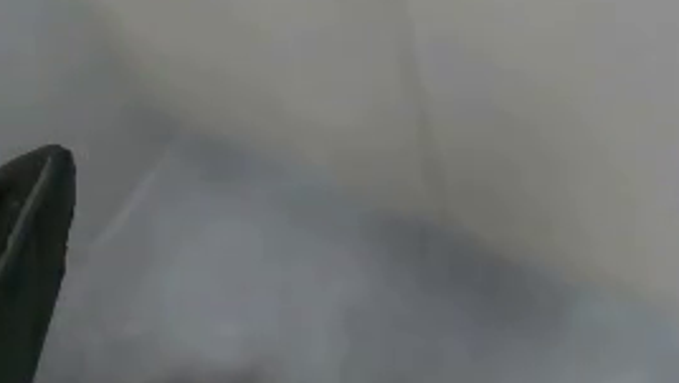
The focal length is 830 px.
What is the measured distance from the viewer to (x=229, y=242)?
1.013 m

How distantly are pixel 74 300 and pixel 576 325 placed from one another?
23.76 inches

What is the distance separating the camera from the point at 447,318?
90.7 centimetres

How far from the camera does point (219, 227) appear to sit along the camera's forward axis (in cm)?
102.6

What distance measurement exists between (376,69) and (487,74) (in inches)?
4.17

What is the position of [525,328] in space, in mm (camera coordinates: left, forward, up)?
(-198, 882, -145)

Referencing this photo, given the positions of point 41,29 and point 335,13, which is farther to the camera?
point 41,29

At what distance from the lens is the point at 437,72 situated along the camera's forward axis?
0.651 m

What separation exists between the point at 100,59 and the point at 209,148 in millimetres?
192

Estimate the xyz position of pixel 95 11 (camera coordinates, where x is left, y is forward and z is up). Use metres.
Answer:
(0.259, 0.875, 0.191)

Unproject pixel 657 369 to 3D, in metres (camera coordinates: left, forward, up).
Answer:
(-0.319, 0.833, -0.178)

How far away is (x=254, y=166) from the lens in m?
1.054

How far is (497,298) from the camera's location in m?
0.905

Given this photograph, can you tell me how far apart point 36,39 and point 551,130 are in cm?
55.8

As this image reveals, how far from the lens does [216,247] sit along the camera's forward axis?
1.015m

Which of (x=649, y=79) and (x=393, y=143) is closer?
(x=649, y=79)

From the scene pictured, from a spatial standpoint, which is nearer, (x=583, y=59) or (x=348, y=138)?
(x=583, y=59)

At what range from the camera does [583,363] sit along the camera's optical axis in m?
0.852

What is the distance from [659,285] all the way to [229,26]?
0.475 m

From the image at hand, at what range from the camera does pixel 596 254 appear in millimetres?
803

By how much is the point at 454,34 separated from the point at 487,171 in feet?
0.638
